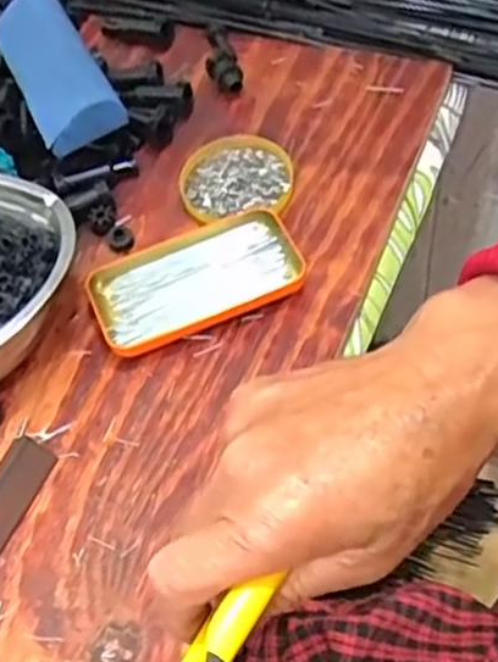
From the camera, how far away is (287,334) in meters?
0.550

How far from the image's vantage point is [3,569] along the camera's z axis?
0.463 meters

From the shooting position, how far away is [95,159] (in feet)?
2.144

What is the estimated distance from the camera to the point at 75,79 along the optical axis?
62.6cm

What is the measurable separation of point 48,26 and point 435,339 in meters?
0.512

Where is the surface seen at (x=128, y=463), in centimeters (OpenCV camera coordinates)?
(-7.7, 8.5, 49.8)

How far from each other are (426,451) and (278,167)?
416 millimetres

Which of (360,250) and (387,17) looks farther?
(387,17)

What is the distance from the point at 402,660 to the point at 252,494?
34.7 centimetres

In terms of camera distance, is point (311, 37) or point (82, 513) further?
point (311, 37)

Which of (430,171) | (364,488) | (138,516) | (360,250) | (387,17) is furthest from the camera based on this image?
(387,17)

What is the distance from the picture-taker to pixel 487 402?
26.2cm

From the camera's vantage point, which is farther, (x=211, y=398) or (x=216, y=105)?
(x=216, y=105)

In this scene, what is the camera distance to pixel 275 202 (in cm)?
61.2

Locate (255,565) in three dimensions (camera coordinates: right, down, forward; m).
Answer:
(0.002, 0.074, 0.241)

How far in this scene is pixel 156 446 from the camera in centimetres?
50.4

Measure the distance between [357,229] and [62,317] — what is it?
0.222 m

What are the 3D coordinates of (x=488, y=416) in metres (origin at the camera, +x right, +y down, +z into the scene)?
(0.079, 0.029, 0.262)

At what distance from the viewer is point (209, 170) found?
63.8 cm

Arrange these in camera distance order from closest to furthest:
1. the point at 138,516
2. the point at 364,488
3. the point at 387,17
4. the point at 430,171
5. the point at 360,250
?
1. the point at 364,488
2. the point at 138,516
3. the point at 360,250
4. the point at 430,171
5. the point at 387,17

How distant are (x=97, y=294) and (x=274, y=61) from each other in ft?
0.925

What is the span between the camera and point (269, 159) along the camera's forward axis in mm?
639

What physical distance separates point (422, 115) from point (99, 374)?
34.1cm
